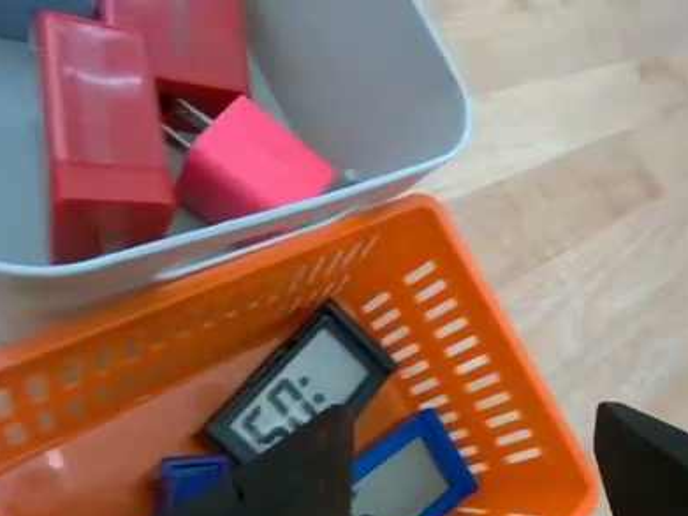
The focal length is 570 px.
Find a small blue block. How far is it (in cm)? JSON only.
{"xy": [194, 474], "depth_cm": 15.4}
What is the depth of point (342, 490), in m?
0.09
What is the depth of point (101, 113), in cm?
14.7
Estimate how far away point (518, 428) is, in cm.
19.1
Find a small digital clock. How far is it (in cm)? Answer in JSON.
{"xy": [331, 368], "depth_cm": 19.8}
